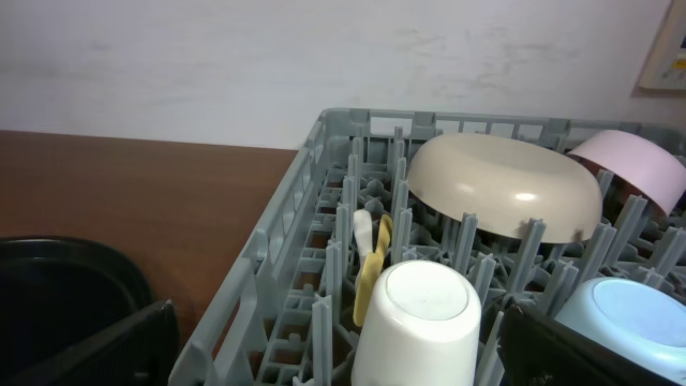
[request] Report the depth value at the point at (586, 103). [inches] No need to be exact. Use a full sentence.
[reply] The range from the camera to the point at (586, 103) is 21 inches.
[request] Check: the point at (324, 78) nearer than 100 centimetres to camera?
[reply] Yes.
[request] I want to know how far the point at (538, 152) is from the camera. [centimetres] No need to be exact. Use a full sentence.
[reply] In camera coordinates, the point at (538, 152) has a depth of 37 centimetres.
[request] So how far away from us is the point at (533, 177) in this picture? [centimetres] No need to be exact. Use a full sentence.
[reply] Measured from the camera, the point at (533, 177) is 31 centimetres away.
